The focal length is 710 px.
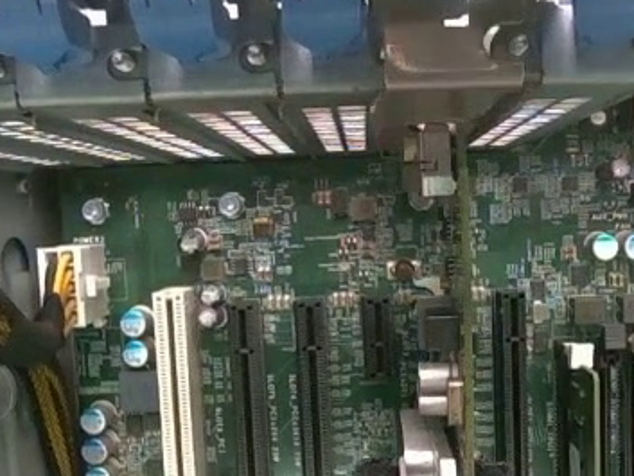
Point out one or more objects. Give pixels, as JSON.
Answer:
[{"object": "gpu", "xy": [460, 374]}]

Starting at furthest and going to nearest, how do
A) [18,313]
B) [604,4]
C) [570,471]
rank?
[570,471]
[18,313]
[604,4]

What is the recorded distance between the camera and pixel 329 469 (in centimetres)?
22.1

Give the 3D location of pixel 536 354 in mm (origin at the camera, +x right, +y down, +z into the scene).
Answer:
(69, 37, 216)

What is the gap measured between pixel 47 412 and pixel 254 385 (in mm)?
59

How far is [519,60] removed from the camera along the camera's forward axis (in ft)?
0.361

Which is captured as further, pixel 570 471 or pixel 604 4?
pixel 570 471

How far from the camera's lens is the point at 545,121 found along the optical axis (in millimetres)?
154

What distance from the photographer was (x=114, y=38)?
112mm

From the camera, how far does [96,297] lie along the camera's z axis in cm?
21.3

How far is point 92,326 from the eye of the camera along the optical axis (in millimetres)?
225

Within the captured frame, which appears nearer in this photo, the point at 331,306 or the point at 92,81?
the point at 92,81

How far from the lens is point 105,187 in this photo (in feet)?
0.736

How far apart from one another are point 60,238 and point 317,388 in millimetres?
94

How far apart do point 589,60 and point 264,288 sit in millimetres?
135

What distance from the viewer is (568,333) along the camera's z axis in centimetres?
21.5

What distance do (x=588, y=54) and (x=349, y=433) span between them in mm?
148

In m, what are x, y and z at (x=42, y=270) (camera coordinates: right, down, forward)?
(-0.075, 0.009, 0.201)
